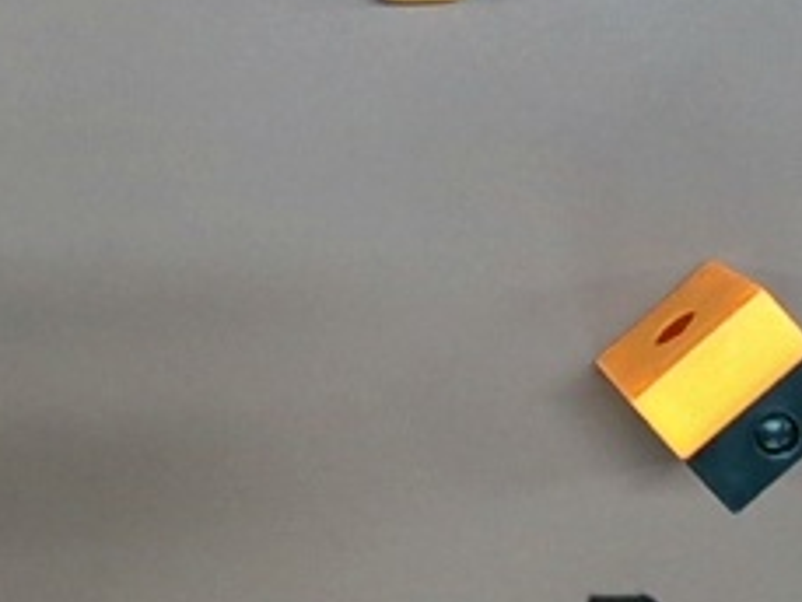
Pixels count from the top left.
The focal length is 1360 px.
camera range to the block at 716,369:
55 centimetres
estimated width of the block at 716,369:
9 centimetres
